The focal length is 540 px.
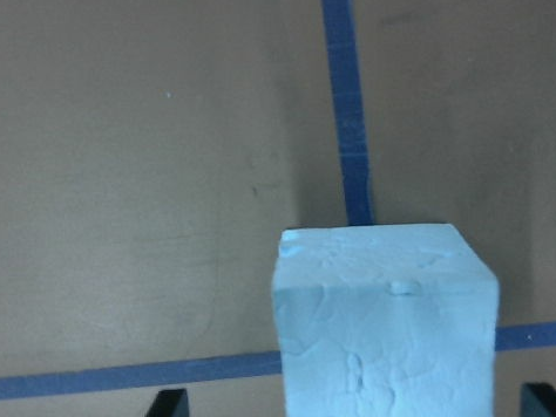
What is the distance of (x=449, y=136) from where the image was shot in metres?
0.186

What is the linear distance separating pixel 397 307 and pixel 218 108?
0.093m

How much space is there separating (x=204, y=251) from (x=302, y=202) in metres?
0.041

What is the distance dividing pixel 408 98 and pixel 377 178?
30 millimetres

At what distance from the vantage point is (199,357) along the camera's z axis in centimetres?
21.4

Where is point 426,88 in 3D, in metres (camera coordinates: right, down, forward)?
(0.050, -0.041, 0.182)

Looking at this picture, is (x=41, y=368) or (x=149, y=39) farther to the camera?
(x=41, y=368)

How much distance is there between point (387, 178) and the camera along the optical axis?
191 mm

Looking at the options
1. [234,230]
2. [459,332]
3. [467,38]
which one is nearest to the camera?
[459,332]

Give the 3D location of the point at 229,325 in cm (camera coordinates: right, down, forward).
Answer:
(-1.8, 4.4, 20.9)

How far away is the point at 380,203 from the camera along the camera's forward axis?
0.193m

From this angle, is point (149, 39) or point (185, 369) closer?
point (149, 39)

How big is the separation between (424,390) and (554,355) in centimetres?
8.8

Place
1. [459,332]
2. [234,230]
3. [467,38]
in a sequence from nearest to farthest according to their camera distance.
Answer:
[459,332]
[467,38]
[234,230]

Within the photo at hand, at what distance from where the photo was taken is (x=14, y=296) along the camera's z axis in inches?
8.41

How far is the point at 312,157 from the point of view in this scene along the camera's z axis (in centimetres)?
19.1

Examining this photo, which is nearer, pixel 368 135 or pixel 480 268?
pixel 480 268

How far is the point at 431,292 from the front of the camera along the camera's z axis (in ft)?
0.457

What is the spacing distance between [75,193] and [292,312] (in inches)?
4.00

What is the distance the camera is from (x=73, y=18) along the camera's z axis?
0.186 m

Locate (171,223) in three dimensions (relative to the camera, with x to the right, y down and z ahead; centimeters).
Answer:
(-3.9, 0.5, 20.1)

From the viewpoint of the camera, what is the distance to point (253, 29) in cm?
18.2
